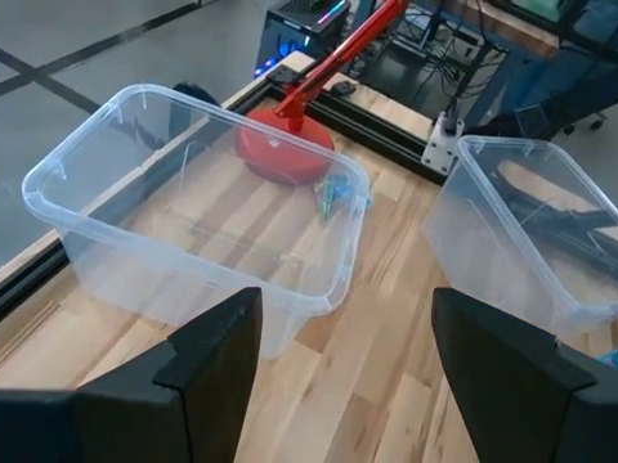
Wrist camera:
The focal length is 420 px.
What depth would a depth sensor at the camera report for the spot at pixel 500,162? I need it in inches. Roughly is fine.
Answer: 23 inches
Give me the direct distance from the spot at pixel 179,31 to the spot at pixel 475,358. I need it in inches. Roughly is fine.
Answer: 112 inches
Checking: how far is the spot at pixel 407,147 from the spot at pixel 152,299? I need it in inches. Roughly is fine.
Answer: 20 inches
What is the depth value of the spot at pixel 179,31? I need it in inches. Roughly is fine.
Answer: 99 inches
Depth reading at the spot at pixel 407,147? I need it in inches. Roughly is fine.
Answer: 28 inches
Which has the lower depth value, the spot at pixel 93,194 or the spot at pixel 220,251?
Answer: the spot at pixel 93,194
